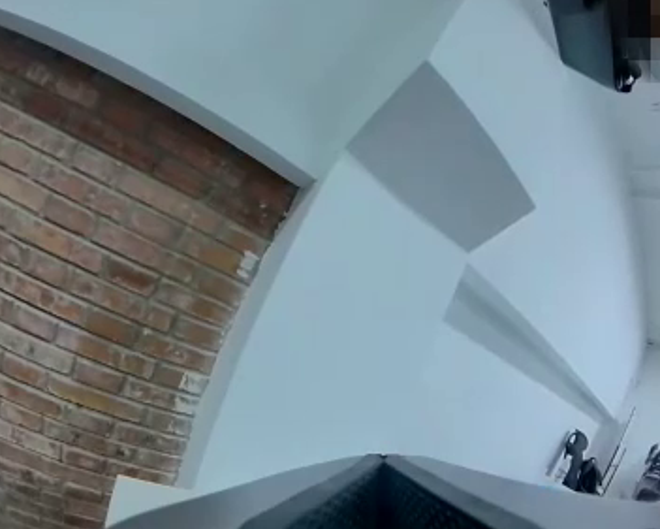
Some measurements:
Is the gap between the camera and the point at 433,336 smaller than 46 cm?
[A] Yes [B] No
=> B
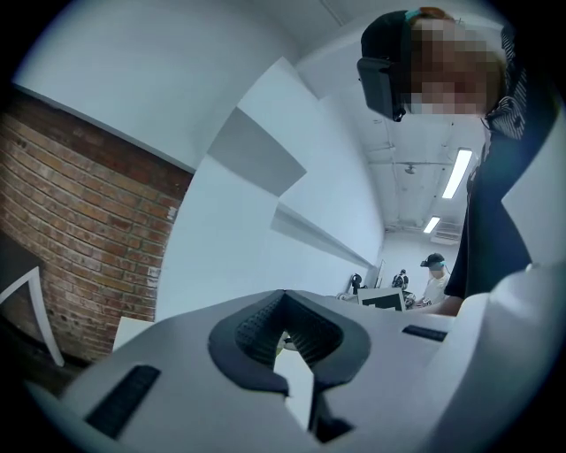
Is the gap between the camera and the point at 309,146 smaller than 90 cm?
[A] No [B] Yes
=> B
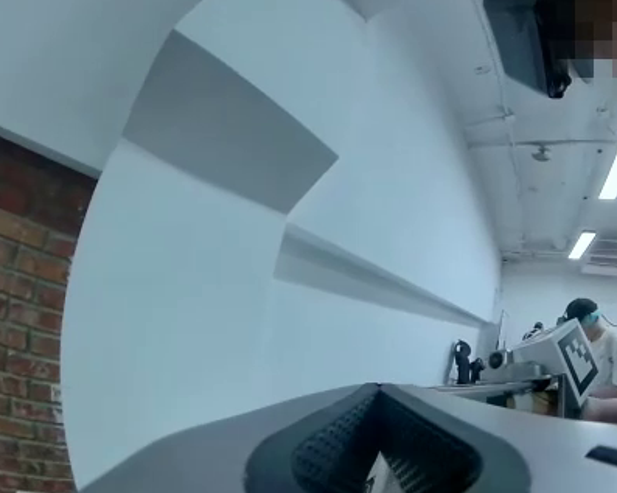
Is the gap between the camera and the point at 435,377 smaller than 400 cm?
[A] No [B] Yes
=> B
